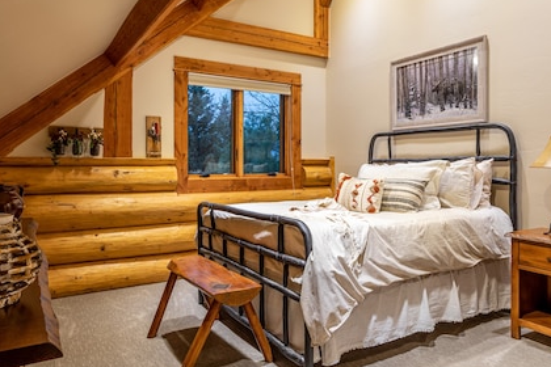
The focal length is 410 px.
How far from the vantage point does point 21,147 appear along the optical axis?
148 inches

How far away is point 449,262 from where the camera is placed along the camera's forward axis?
2.70 metres

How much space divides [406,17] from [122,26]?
288 cm

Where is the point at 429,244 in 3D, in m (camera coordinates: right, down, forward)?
(0.96, 0.38, 2.60)

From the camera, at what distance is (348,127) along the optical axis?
514 cm

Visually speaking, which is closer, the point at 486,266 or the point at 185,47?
the point at 486,266

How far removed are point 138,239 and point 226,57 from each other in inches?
90.1

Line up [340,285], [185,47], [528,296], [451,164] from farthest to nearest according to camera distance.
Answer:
1. [185,47]
2. [451,164]
3. [528,296]
4. [340,285]

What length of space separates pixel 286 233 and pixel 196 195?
7.76 feet

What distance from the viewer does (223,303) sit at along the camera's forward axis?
6.81 feet

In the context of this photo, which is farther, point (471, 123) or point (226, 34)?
point (226, 34)

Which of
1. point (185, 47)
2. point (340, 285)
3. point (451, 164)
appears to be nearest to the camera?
point (340, 285)

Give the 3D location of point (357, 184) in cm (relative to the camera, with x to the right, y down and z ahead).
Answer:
(65, 0, 331)

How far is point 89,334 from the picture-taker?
2.81m

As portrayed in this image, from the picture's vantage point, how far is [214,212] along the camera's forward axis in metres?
3.13

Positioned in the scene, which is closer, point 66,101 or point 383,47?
point 66,101

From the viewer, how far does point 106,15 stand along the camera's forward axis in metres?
2.59

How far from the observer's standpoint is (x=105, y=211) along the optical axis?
3.88 meters

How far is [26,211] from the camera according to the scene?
356cm

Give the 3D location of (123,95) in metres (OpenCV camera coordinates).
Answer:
(-1.54, -0.90, 4.19)

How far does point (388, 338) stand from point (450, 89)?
96.9 inches

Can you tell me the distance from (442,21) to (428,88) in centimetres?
63

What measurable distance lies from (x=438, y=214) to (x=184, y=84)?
9.83 feet
